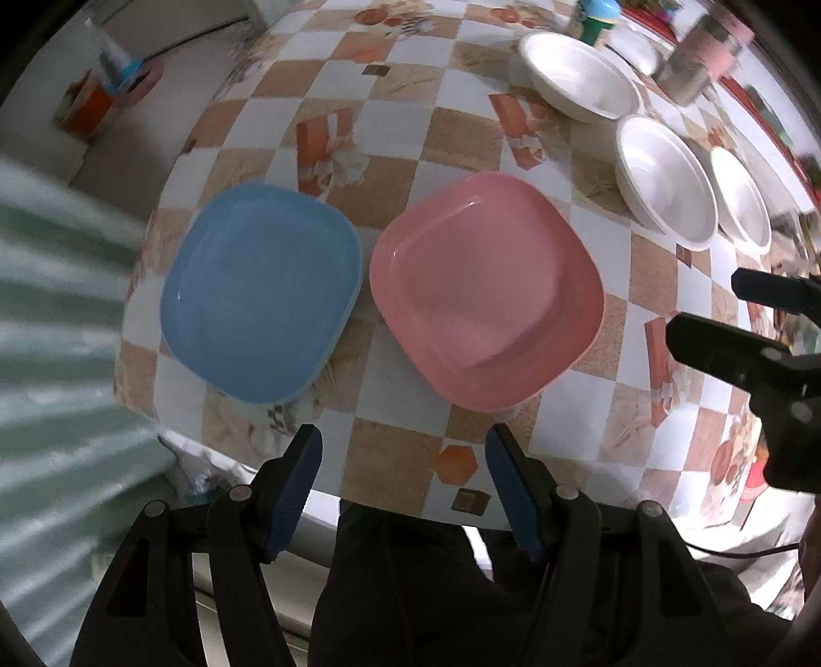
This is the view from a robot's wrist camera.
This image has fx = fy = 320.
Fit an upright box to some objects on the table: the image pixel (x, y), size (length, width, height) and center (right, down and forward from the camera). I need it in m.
- blue plastic plate: [263, 286], [0.139, 0.139, 0.031], [-0.105, -0.031, 0.195] m
- pink plastic plate: [483, 283], [0.140, 0.139, 0.023], [0.055, -0.031, 0.198] m

